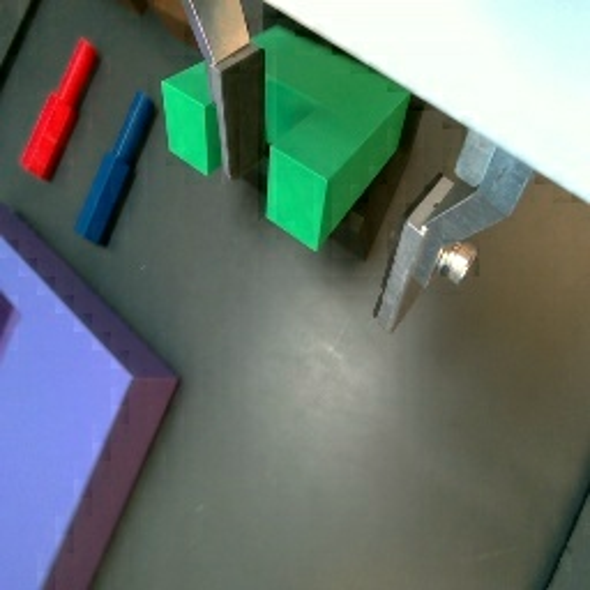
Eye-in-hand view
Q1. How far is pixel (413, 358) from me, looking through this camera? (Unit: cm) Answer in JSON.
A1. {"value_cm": 22.1}

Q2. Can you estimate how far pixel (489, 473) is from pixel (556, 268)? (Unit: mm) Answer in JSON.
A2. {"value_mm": 96}

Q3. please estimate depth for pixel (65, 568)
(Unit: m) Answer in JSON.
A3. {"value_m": 0.230}

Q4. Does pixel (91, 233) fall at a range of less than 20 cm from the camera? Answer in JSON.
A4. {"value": false}

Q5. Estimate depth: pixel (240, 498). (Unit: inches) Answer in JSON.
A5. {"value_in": 9.5}

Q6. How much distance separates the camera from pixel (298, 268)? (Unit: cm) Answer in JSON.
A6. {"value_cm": 25.0}

